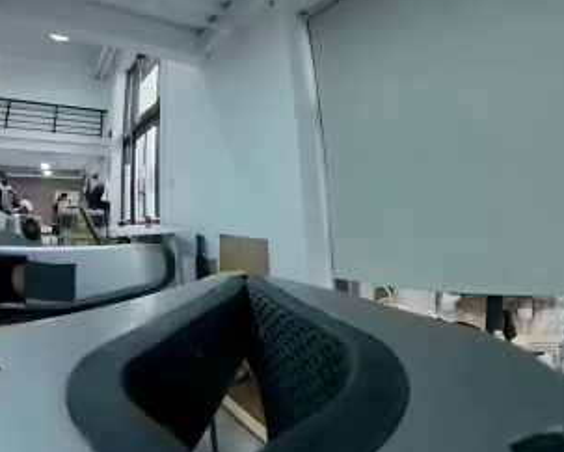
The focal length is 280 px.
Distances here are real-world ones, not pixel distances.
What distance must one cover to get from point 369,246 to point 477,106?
874 mm

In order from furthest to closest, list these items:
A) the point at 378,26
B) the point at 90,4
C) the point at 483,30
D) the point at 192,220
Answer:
the point at 192,220
the point at 90,4
the point at 378,26
the point at 483,30

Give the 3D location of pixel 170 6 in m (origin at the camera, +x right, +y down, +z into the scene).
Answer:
(-0.873, -1.691, 1.638)

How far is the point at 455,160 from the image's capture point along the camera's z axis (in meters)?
1.161

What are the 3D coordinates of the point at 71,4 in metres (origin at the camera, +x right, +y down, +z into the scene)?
(-1.603, -1.580, 1.318)

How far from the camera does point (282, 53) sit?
153.1cm

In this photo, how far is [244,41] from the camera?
1.769m

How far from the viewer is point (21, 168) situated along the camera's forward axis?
5.192 m

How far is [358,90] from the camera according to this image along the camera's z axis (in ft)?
4.692

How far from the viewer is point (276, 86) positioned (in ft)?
5.280

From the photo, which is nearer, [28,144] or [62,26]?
[62,26]

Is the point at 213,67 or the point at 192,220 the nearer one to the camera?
the point at 213,67

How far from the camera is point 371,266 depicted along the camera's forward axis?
1.562 meters

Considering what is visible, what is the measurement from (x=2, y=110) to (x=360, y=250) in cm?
739.8

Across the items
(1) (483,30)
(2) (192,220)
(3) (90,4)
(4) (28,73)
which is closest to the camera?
(1) (483,30)

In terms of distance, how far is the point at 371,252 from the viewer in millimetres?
1548

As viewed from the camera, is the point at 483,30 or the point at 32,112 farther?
the point at 32,112

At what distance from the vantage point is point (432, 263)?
1316 millimetres

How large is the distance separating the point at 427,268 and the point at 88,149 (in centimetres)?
680.8

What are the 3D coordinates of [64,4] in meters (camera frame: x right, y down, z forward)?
(-1.647, -1.562, 1.283)

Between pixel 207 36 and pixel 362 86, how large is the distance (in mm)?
1533

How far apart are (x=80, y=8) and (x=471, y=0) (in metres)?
2.590

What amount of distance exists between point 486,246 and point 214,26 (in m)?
2.343
